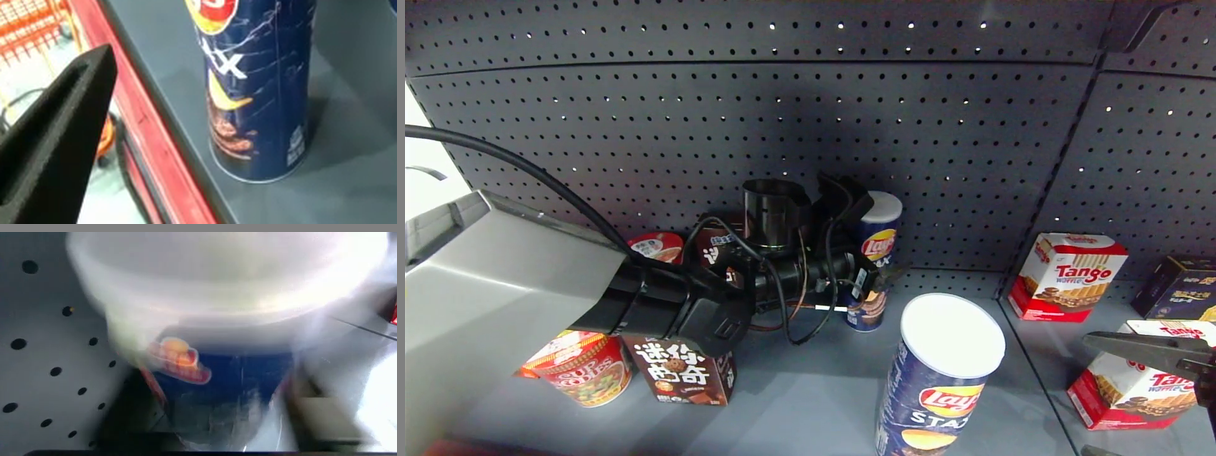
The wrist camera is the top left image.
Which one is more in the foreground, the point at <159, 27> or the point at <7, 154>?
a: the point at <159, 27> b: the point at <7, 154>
b: the point at <7, 154>
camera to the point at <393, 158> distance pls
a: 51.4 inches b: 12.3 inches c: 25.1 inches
b: 12.3 inches
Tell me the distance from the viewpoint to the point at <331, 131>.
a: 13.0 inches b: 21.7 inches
a: 13.0 inches
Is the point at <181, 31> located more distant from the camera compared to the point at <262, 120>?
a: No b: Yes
b: Yes
